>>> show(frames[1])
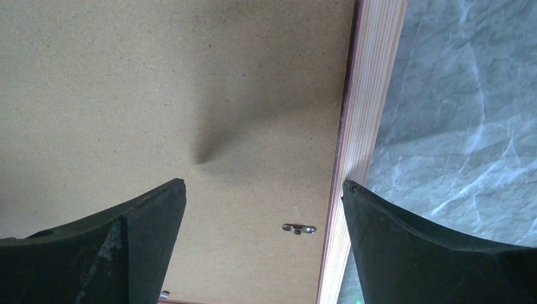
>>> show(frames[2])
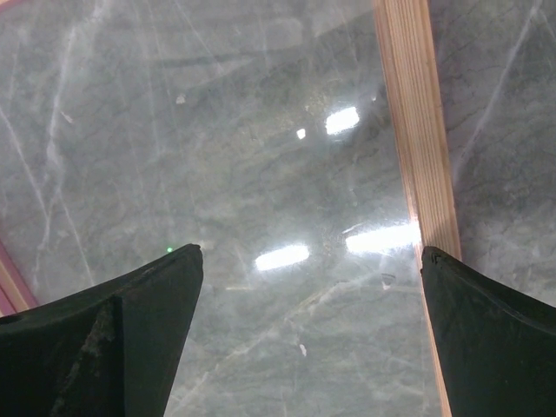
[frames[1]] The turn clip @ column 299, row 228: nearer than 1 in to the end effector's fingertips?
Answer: No.
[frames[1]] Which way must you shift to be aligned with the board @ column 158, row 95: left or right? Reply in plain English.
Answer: Left, as far as I can tell.
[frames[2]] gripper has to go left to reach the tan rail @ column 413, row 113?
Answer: No.
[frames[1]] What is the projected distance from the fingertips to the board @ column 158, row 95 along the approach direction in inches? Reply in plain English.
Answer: The board @ column 158, row 95: 1.2 in.
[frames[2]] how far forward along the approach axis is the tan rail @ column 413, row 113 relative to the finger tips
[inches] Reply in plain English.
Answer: Looks like 1.5 in.
